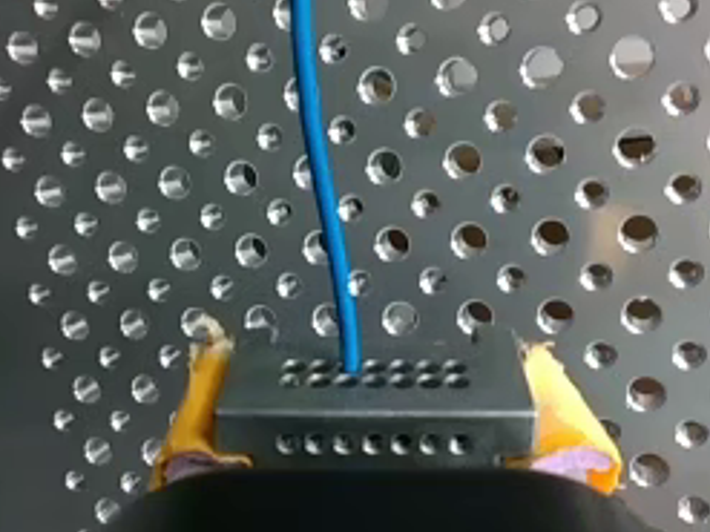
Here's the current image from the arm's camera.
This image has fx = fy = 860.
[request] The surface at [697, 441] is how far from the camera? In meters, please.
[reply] About 0.214 meters.
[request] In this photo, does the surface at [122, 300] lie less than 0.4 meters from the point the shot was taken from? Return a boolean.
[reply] True
